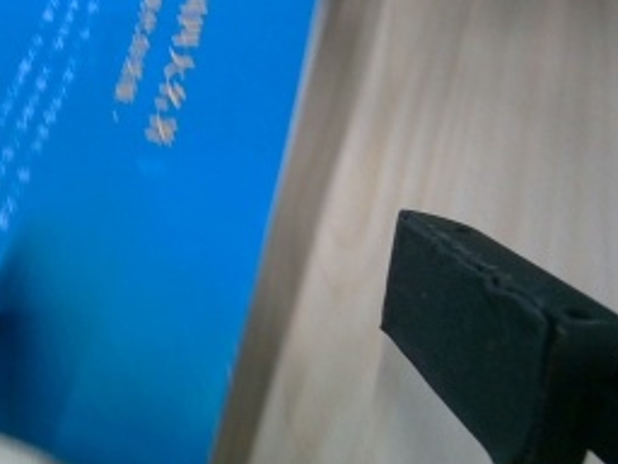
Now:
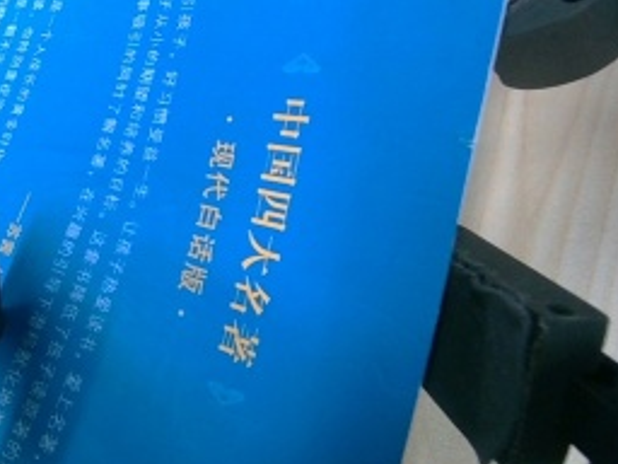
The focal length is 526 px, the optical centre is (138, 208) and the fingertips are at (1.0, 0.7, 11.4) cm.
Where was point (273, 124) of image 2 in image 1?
out of view
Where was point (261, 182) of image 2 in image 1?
[181, 13]
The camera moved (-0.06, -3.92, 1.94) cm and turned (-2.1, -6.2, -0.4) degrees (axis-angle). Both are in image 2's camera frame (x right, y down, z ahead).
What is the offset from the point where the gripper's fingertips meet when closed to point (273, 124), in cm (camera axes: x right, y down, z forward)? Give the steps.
Match in image 1: out of view, so can't triangulate
Depth by eye ≈ 8.7 cm
Right of the camera = (x − centre x) × depth ÷ focal length = (273 − 138) × 8.7 ÷ 526 = 2.2 cm
Down from the camera = (y − centre y) × depth ÷ focal length = (124 − 208) × 8.7 ÷ 526 = -1.4 cm
Offset = (right, down, depth) − fingertips = (2.2, -1.4, 8.7) − (1.0, 0.7, 11.4) = (1.2, -2.1, -2.7) cm
Is that point where the fingertips would close? no
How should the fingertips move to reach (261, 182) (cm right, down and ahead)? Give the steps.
Match in image 1: (181, 13)
Lens distortion: small
With the camera's turn undone = (181, 13) rotated by (2.1, 6.2, 0.4) degrees = (242, -12)
Disparity in y = -12 − 182 = -194 px
Pixels from centre = -12 − 208 = -220 px
Depth = (focal length × move down − pixels from centre × move ahead) ÷ disparity = (526 × (-3.92) − (-220) × 1.94) ÷ (-194) = (-2061.92 − (-426.8)) ÷ (-194) = -1635.12 ÷ (-194) = 8.4 cm
Right of the camera = (x − centre x) × depth ÷ focal length = (261 − 138) × 8.4 ÷ 526 = 2.0 cm
Down from the camera = (y − centre y) × depth ÷ focal length = (182 − 208) × 8.4 ÷ 526 = -0.4 cm
Offset = (right, down, depth) − fingertips = (2.0, -0.4, 8.4) − (1.0, 0.7, 11.4) = (1.0, -1.1, -3.0) cm
Is that point where the fingertips would close? no
